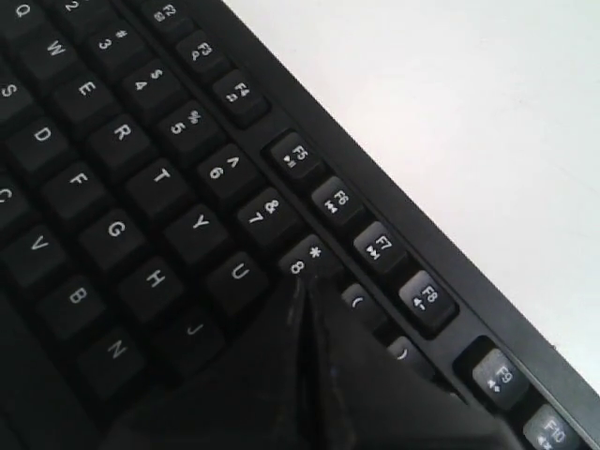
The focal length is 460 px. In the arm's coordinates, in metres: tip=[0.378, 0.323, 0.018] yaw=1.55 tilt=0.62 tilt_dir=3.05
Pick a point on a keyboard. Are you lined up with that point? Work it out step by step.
Keyboard: pixel (175, 175)
Spot straight below the gripper: (302, 336)
Offset right in the picture: about -0.039 m
Offset up in the picture: about 0.046 m
Picture right, in the arm's axes = (cos(yaw), sin(yaw)) = (cos(1.55), sin(1.55)) = (0.021, 1.000)
Picture up, in the arm's axes = (-sin(yaw), cos(yaw)) = (-1.000, 0.021)
Move = offset right * picture right + offset up * picture up = -0.039 * (0.021, 1.000) + 0.046 * (-1.000, 0.021) = (-0.047, -0.038) m
Target = tip + move = (0.378, 0.323) + (-0.047, -0.038) = (0.331, 0.285) m
Length of the move = sqrt((-0.047)^2 + (-0.038)^2) = 0.060 m
Lined up (within 0.02 m)? 0.060 >= 0.02, so no
